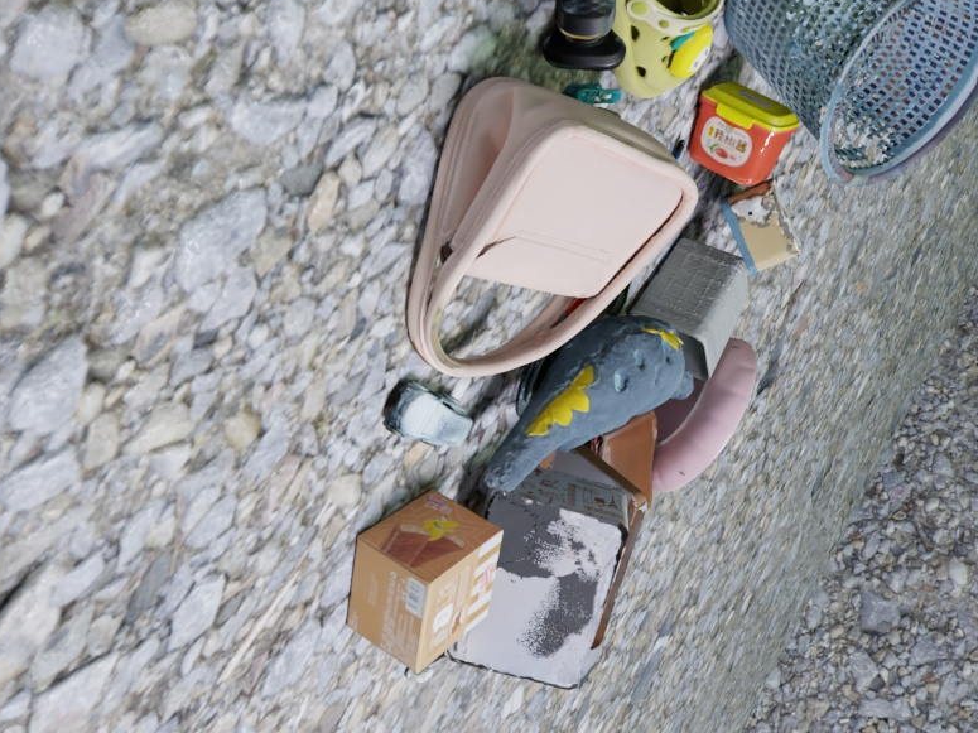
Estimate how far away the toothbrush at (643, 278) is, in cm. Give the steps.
Opposite edges: (685, 141), (616, 315)
Actual size across the line of sight ≈ 18.2 cm
Size in the image = √((685 − 616)² + (315 − 141)²) = 187 px
Focal length ≈ 1160 px
Distance = focal length × actual size / size in the image = 1160 × 18.2 / 187 = 112.9 cm
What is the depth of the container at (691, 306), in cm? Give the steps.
Opposite edges: (685, 238), (705, 379)
Actual size across the line of sight ≈ 15.1 cm
Size in the image = √((705 − 685)² + (379 − 238)²) = 142 px
Distance = focal length × actual size / size in the image = 1160 × 15.1 / 142 = 123.4 cm
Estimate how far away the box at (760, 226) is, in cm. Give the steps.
Opposite edges: (745, 189), (776, 265)
Actual size across the line of sight ≈ 8.8 cm
Size in the image = √((776 − 745)² + (265 − 189)²) = 82 px
Distance = focal length × actual size / size in the image = 1160 × 8.8 / 82 = 124.5 cm
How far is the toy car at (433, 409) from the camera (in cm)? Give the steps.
Opposite edges: (387, 399), (469, 434)
Actual size across the line of sight ≈ 6.8 cm
Size in the image = √((469 − 387)² + (434 − 399)²) = 89 px
Distance = focal length × actual size / size in the image = 1160 × 6.8 / 89 = 88.6 cm
